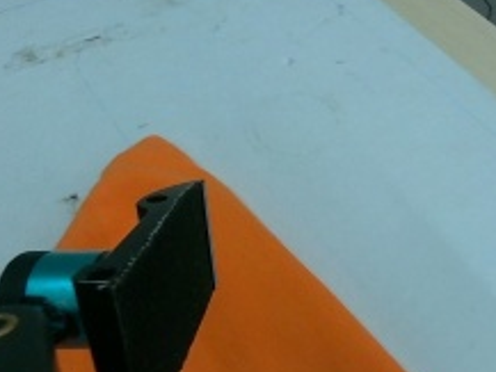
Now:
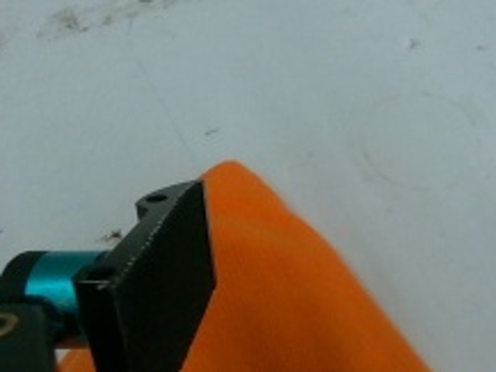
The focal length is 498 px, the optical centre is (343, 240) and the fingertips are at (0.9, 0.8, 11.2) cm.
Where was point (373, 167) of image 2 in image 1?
[261, 142]
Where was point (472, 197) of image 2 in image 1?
[332, 158]
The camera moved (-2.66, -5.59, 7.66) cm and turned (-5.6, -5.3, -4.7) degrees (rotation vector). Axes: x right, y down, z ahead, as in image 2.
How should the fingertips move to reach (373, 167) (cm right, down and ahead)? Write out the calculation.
Same point in image 1: (261, 142)
Lens distortion: small
Corrected for the turn = (261, 142) rotated by (5.6, 5.3, 4.7) degrees = (317, 87)
Parallax in y = 87 − 167 = -80 px
Pixels from centre = 87 − 240 = -153 px
Depth = (focal length × move down − pixels from centre × move ahead) / parallax = (498 × (-5.59) − (-153) × 7.66) / (-80) = (-2783.82 − (-1171.98)) / (-80) = -1611.84 / (-80) = 20.1 cm
Right of the camera = (x − centre x) × depth / focal length = (373 − 343) × 20.1 / 498 = 1.2 cm
Down from the camera = (y − centre y) × depth / focal length = (167 − 240) × 20.1 / 498 = -2.9 cm
Offset = (right, down, depth) − fingertips = (1.2, -2.9, 20.1) − (0.9, 0.8, 11.2) = (0.3, -3.7, 8.9) cm
Would closing now pinch that exact spot? no
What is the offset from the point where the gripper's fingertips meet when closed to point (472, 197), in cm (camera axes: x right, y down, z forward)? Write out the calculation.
Same point in image 1: (332, 158)
Lens distortion: small
Corrected for the turn = (332, 158) rotated by (5.6, 5.3, 4.7) degrees = (387, 108)
Parallax in y = 108 − 197 = -89 px
Pixels from centre = 108 − 240 = -132 px
Depth = (focal length × move down − pixels from centre × move ahead) / parallax = (498 × (-5.59) − (-132) × 7.66) / (-89) = (-2783.82 − (-1011.12)) / (-89) = -1772.7 / (-89) = 19.9 cm
Right of the camera = (x − centre x) × depth / focal length = (472 − 343) × 19.9 / 498 = 5.2 cm
Down from the camera = (y − centre y) × depth / focal length = (197 − 240) × 19.9 / 498 = -1.7 cm
Offset = (right, down, depth) − fingertips = (5.2, -1.7, 19.9) − (0.9, 0.8, 11.2) = (4.3, -2.5, 8.7) cm
Would closing now pinch that exact spot? no
